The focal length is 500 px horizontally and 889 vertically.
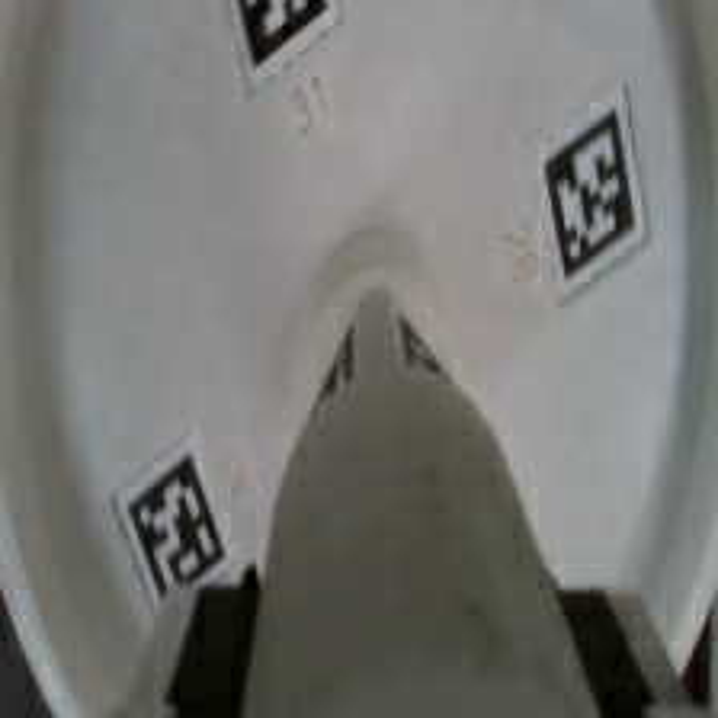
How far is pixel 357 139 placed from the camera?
5.14 inches

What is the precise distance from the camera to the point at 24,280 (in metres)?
0.129

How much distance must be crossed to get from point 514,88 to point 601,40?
0.022m

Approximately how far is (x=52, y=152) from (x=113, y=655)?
3.22 inches

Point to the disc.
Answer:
(193, 290)

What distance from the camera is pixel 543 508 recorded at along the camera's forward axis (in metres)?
0.149

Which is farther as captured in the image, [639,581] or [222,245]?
[639,581]

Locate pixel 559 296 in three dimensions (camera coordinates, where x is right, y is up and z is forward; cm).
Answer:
(5.4, 0.9, 13.9)

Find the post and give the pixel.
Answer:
(402, 514)

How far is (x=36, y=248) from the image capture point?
0.129 m

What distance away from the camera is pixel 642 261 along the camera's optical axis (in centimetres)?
13.9

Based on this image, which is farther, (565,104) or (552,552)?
(552,552)

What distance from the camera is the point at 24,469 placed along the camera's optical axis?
13.4 centimetres

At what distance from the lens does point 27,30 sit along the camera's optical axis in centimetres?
11.9

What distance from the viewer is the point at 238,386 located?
0.459ft

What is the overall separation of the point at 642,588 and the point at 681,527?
0.050 ft

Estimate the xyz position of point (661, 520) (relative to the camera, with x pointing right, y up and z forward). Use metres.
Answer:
(0.089, -0.028, 0.151)

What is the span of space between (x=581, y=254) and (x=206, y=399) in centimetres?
10.5
